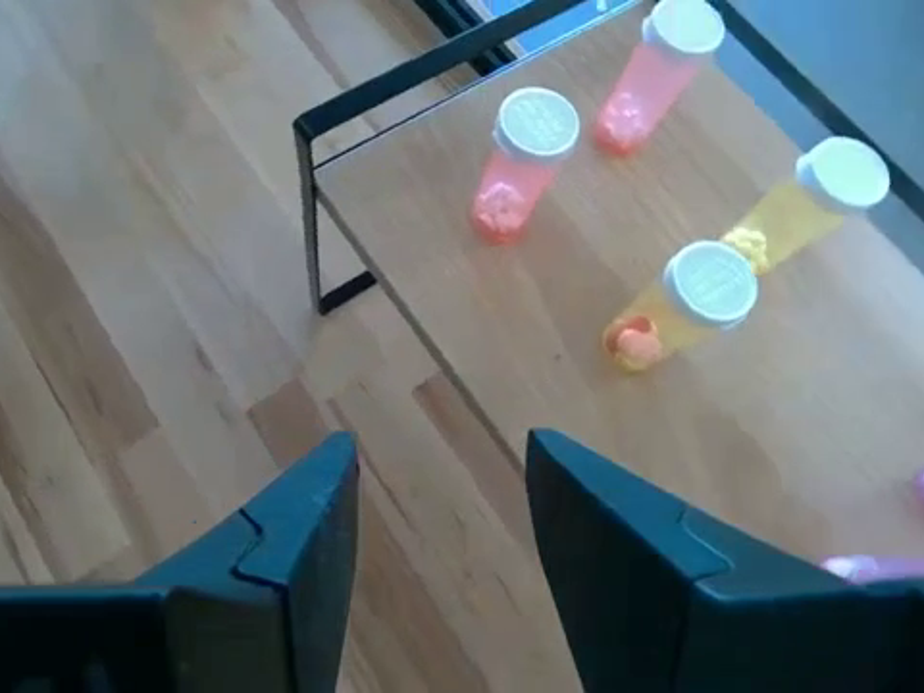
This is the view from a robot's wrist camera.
Measured along the approach axis, the fingertips are short of the white cap at (709, 272) by 9.0 cm.
Depth aside, aligning with the pink bottle at (538, 128) needs a move of 3.6 cm to the right and 5.1 cm up.
Lining my fingers up with the white cap at (709, 272) takes a sideways move of 8.5 cm to the right.
In the pointing direction, the distance still to close between the jaws and the pink bottle at (538, 128) is 11.9 cm.
